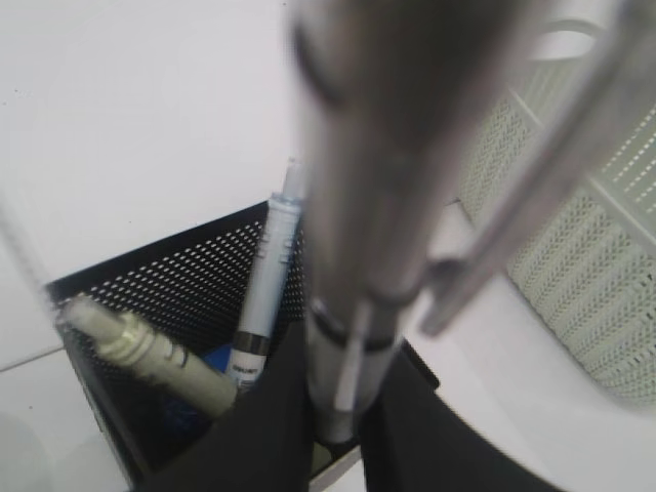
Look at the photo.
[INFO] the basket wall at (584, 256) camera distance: 0.233 m
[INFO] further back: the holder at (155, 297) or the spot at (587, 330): the spot at (587, 330)
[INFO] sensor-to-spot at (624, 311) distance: 0.223 m
